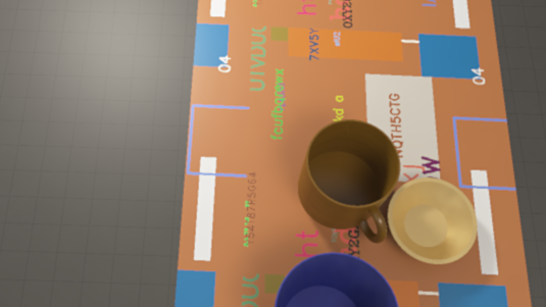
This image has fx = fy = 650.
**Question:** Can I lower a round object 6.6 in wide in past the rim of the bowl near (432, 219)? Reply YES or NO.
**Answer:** NO

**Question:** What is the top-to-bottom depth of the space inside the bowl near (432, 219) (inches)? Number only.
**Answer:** 1.0

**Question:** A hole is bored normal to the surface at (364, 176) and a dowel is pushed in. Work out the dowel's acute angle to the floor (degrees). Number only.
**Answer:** 90

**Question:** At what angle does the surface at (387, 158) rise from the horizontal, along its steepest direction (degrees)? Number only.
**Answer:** 90

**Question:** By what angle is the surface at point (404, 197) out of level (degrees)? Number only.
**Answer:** 51

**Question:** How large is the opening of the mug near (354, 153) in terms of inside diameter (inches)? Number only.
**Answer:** 3.8

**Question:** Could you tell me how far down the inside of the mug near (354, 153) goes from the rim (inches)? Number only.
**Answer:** 3.5

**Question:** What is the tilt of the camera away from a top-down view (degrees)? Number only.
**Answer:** 22

